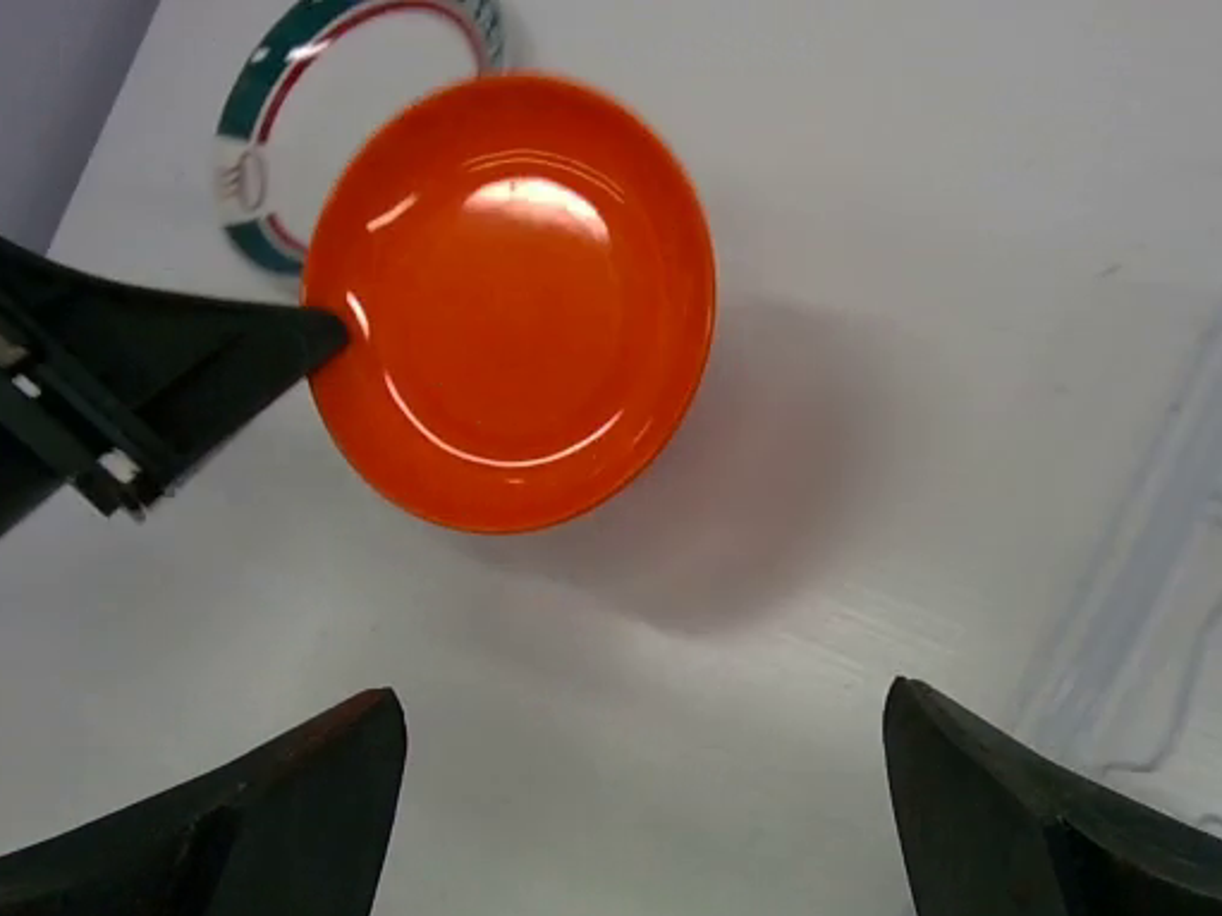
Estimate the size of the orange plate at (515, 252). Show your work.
Actual span ~ 14.8 cm
Edge pixels: (509, 75), (509, 529)
Apparent span = 529 - 75 = 454 px
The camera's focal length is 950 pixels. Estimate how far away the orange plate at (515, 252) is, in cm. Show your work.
Depth = focal length * actual span / apparent span = 950 * 14.8 / 454 = 31.0 cm
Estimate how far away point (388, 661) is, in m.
0.45
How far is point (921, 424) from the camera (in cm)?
37.5
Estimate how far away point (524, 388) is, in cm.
32.4
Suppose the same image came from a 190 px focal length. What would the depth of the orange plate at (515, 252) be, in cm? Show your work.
Depth = focal length * actual span / apparent span = 190 * 14.8 / 454 = 6.2 cm
